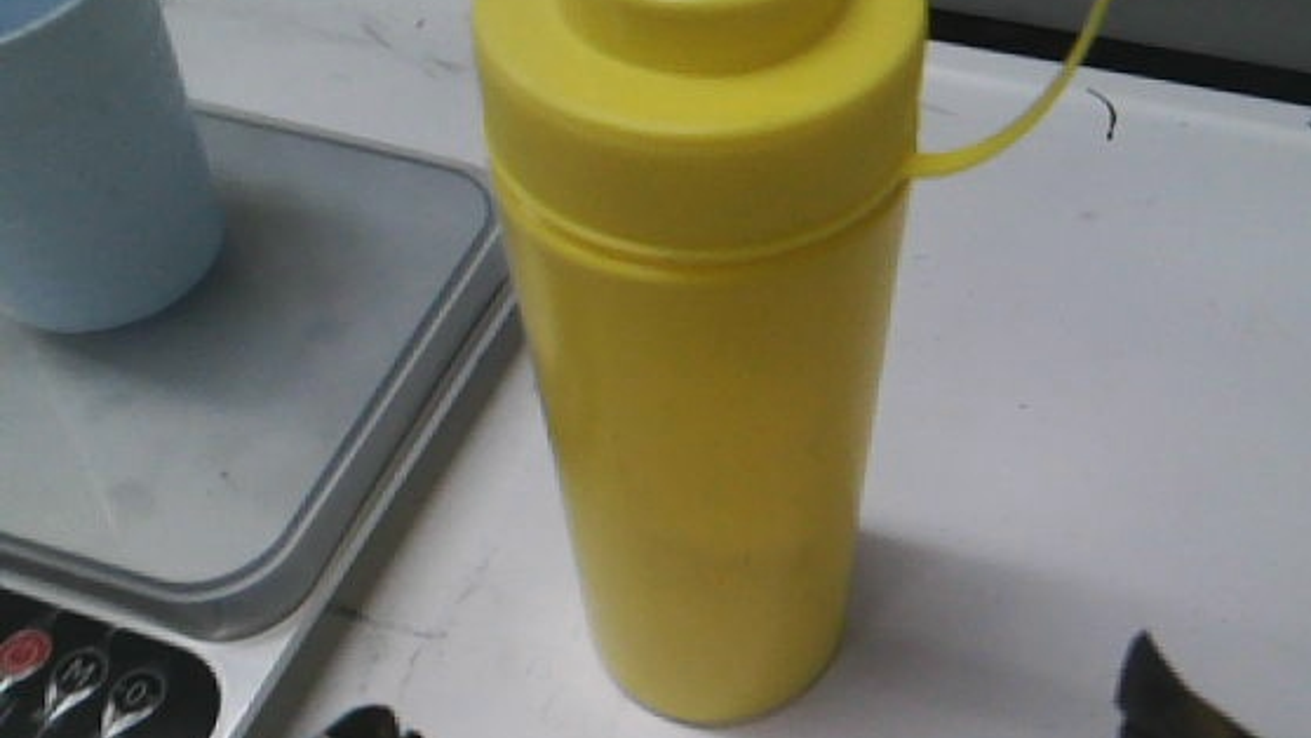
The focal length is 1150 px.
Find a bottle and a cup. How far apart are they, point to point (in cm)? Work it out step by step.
Bottle: pixel (701, 90), depth ≈ 14.3 cm
Cup: pixel (111, 222), depth ≈ 26.1 cm
Gap in the image plane ≈ 13.6 cm
Depth gap = 26.1 − 14.3 = 11.8 cm
Total distance = √(gap in the image plane² + depth gap²) = √(13.6² + 11.8²) = 18.0 cm
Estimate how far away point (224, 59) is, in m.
0.42
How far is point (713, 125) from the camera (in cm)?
14.1
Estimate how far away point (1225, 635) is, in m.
0.28
